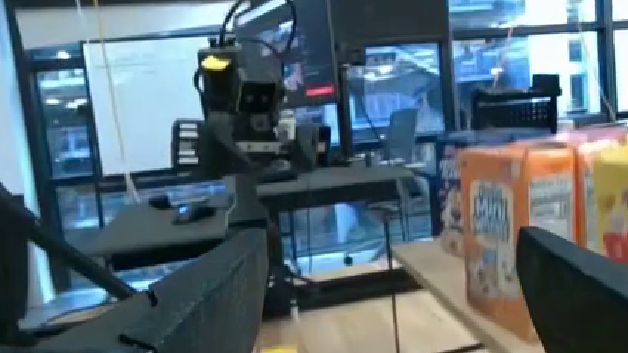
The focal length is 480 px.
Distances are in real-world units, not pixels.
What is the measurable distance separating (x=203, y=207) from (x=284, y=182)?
256 mm

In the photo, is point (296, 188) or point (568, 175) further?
point (296, 188)

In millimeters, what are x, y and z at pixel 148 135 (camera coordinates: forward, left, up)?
(3384, 1130, 286)

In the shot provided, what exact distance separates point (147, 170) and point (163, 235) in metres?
2.401

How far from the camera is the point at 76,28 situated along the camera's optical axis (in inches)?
132.21

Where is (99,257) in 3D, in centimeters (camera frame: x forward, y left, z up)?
(108.5, 46.5, -17.7)

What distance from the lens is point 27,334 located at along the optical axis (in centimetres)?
74.2

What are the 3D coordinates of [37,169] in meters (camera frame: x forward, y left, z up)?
(3.462, 1.909, 0.053)

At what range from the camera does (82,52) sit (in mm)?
3368

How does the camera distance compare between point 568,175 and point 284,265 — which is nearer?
point 568,175

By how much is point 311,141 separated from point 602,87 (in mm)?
4055

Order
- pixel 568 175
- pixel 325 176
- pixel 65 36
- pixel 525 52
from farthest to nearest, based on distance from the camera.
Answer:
pixel 525 52
pixel 65 36
pixel 325 176
pixel 568 175

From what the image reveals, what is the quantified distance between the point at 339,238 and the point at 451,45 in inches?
68.17

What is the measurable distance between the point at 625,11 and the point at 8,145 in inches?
188.93

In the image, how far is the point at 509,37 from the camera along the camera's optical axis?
12.035ft

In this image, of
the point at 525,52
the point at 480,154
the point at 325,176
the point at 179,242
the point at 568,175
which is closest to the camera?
the point at 568,175

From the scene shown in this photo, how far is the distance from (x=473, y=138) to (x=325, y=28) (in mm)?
842

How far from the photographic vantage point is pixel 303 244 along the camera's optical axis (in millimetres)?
3522

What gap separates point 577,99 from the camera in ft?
12.308

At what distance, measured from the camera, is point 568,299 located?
8.1cm

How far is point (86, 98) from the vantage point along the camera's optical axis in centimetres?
341.1

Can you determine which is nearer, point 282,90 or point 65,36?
point 282,90

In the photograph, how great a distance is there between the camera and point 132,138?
3379 mm
